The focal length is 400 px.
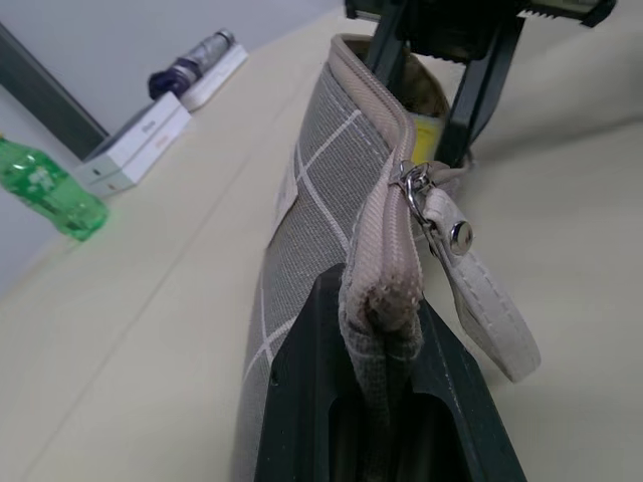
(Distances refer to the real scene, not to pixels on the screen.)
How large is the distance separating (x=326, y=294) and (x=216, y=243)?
232 millimetres

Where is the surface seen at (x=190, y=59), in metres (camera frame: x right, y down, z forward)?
(-0.215, -0.305, 0.647)

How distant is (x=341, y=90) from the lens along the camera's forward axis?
0.387 ft

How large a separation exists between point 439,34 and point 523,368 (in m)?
0.126

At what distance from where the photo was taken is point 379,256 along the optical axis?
0.061 meters

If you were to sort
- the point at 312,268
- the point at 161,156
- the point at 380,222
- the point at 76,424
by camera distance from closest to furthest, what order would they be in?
the point at 380,222, the point at 312,268, the point at 76,424, the point at 161,156

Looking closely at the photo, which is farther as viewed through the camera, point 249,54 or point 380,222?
point 249,54

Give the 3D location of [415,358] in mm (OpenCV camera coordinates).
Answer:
(15, 18, 62)

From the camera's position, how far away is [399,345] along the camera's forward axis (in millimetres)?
60

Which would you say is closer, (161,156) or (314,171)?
(314,171)

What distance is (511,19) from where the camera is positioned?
0.142m

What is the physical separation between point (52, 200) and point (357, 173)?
45.7cm

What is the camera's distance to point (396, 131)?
0.315 ft

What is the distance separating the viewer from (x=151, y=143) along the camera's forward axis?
1.815ft

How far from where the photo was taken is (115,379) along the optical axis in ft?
0.784

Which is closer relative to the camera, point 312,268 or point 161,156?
point 312,268

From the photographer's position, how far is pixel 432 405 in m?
0.058

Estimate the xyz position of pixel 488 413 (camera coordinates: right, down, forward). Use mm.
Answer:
(24, 25, 57)

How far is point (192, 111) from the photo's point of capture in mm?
649

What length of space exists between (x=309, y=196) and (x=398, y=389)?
0.077m

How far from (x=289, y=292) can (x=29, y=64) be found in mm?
923

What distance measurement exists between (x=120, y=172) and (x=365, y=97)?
0.495 metres

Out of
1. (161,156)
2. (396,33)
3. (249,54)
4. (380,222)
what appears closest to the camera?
(380,222)
